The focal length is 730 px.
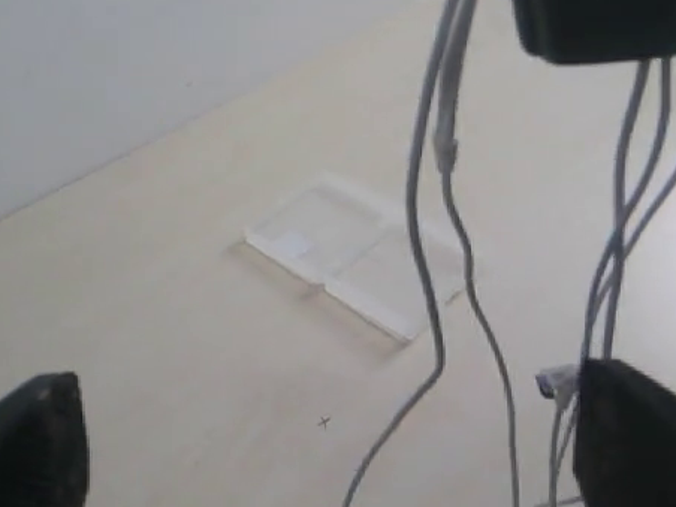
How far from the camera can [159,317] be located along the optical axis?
1.934 feet

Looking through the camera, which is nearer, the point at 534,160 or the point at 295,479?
the point at 295,479

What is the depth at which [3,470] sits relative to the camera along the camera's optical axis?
93 millimetres

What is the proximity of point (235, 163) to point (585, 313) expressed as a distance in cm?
36.3

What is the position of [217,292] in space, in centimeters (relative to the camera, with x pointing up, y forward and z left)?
(-3.2, 60.7, 10.0)

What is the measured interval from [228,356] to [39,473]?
0.46 m

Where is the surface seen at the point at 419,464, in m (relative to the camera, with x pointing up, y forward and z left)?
(-0.136, 0.487, -0.053)

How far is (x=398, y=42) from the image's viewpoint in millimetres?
906

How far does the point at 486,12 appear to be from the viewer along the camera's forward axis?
952 millimetres

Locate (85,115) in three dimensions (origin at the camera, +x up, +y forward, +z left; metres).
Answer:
(0.133, 0.703, 0.244)

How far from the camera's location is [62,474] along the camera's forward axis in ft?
0.36

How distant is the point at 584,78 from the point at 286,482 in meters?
0.57

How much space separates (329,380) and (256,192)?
0.23m

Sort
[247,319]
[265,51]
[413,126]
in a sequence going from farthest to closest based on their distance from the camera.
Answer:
[265,51] → [413,126] → [247,319]

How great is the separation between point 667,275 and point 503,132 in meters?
0.23

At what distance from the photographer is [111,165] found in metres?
0.75

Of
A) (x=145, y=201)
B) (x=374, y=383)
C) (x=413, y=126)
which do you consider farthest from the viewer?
(x=413, y=126)

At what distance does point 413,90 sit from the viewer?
2.698ft

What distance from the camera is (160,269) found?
63.0 centimetres

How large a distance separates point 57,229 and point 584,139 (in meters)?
0.52

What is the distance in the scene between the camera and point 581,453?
0.392 ft

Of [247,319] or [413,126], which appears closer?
[247,319]

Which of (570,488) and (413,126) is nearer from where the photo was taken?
(570,488)
